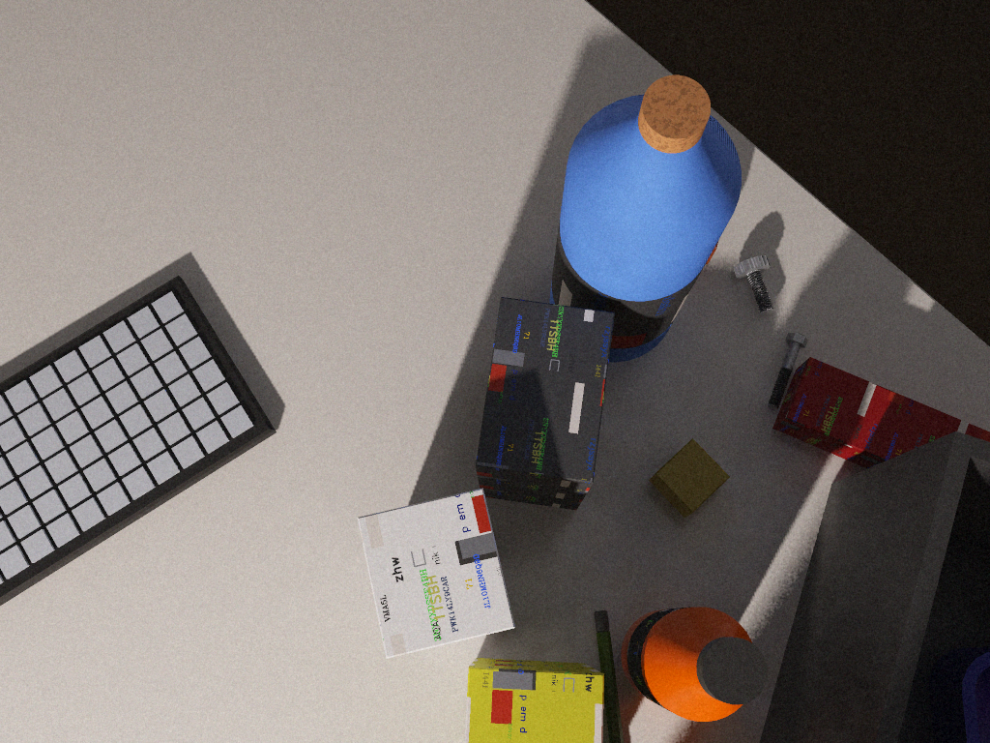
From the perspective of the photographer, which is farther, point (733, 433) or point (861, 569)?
point (733, 433)

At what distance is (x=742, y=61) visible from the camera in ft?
4.737

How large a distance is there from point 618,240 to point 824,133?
95.8 centimetres

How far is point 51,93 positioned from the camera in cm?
84.4

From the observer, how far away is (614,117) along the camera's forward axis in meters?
0.554

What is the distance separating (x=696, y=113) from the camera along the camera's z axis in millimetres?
501

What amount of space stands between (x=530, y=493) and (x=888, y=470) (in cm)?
21.2

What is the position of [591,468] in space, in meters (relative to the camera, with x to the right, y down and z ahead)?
(0.052, 0.053, 0.625)

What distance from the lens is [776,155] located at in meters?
1.563

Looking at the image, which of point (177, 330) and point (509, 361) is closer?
point (509, 361)

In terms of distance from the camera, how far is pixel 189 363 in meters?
0.782

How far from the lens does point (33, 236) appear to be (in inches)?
32.30

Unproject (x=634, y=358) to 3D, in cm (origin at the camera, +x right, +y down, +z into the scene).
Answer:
(9.7, -0.9, 79.6)

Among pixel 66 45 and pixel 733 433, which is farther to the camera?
pixel 66 45

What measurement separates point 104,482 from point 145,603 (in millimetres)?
85

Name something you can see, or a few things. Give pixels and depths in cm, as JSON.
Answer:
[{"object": "bolt", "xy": [787, 367], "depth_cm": 78.4}, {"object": "box", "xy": [435, 573], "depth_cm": 57.8}]

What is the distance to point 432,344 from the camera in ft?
2.627

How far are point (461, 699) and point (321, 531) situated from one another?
144mm
